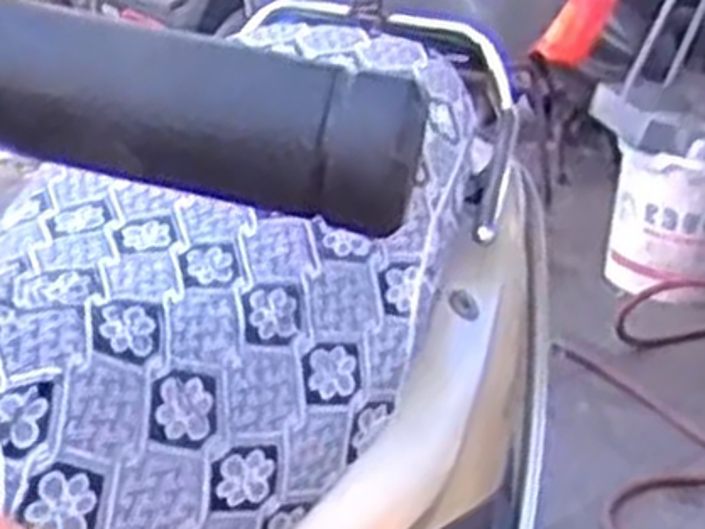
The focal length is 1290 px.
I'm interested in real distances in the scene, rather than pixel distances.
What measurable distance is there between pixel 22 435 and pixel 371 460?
0.358 m

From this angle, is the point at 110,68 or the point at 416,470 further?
the point at 416,470

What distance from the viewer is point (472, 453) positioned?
1.063 meters

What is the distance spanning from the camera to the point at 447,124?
1.096 meters

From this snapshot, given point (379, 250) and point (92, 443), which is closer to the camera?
point (92, 443)

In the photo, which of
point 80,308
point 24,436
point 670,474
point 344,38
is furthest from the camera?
point 670,474

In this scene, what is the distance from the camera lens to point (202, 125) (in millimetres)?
245

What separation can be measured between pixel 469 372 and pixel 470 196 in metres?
0.162

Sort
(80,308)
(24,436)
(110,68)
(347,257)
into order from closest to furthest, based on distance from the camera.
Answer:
(110,68)
(24,436)
(80,308)
(347,257)

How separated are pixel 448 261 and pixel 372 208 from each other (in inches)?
31.12

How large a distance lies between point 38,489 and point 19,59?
0.495 metres

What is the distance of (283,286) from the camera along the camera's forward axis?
876mm

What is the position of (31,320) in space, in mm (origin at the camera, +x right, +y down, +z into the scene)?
(-193, 34, 761)

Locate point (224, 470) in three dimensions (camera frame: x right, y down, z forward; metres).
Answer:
(-0.079, 0.127, 0.789)

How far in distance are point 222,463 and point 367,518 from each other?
23.6 cm

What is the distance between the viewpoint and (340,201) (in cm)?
24.9

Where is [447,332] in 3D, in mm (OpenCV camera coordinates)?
(74, 53, 1033)

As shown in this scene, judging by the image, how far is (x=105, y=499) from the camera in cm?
72.6

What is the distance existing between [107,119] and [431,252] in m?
0.749

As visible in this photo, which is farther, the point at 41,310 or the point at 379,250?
the point at 379,250

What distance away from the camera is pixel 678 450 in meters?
2.467

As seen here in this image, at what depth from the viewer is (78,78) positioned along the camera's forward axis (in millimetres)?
247

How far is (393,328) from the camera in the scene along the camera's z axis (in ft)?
3.018
